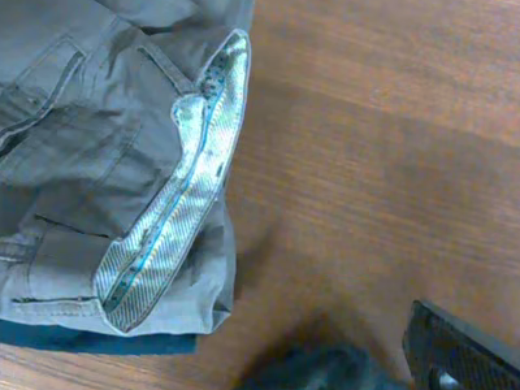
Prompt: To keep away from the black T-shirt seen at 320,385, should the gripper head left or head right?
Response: left

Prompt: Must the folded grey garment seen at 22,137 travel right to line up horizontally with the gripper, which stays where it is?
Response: yes

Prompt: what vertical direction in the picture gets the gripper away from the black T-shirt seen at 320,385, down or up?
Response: up

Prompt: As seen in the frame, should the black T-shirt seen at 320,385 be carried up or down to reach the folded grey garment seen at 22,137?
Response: up

